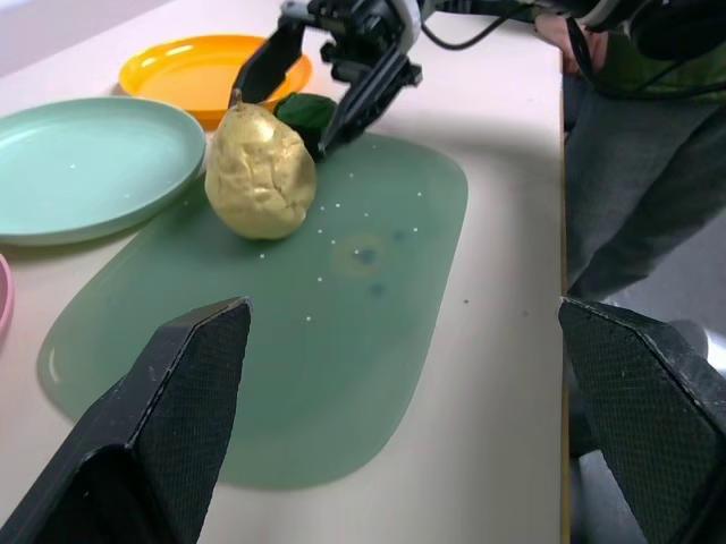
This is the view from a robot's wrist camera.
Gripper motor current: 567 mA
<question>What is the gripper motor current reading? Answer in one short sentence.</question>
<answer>The gripper motor current is 567 mA.</answer>
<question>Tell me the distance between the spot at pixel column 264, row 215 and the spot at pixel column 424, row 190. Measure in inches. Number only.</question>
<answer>5.4</answer>
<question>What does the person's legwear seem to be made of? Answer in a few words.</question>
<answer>Denim, by the look of it</answer>
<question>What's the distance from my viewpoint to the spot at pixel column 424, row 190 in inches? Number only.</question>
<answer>13.8</answer>
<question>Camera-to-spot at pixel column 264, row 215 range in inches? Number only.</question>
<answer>10.6</answer>
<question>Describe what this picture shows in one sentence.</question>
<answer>A robot gripper hovers over a table with a green mat and colored plates, while another gripper reaches toward a yellowish, wrinkled pear-shaped object and a person stands at the table's edge.</answer>
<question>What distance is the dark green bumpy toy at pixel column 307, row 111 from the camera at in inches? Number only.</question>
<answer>13.3</answer>
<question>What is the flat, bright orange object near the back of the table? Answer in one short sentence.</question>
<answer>It is an orange plate.</answer>
